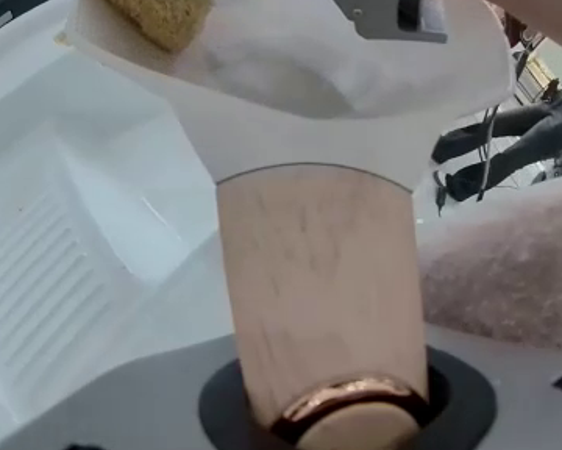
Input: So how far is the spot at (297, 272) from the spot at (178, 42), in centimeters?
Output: 21 cm
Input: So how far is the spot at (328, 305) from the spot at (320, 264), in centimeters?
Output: 1 cm
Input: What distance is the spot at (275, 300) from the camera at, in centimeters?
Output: 6 cm
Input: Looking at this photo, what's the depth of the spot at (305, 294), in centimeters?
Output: 6 cm
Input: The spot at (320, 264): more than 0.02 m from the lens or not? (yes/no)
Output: yes
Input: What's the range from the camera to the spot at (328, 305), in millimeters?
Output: 55 mm
